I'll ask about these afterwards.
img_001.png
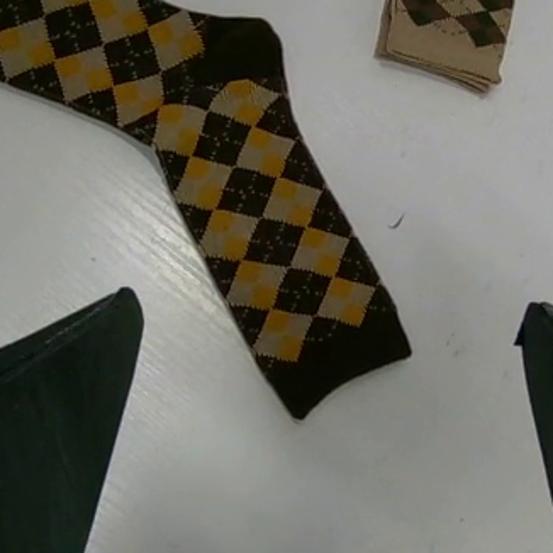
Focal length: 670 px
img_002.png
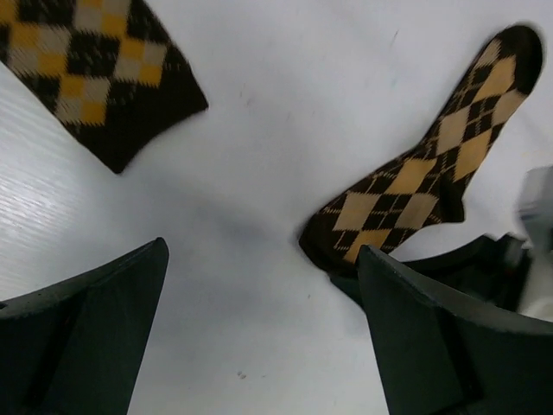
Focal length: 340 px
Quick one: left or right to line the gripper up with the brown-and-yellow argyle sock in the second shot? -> left
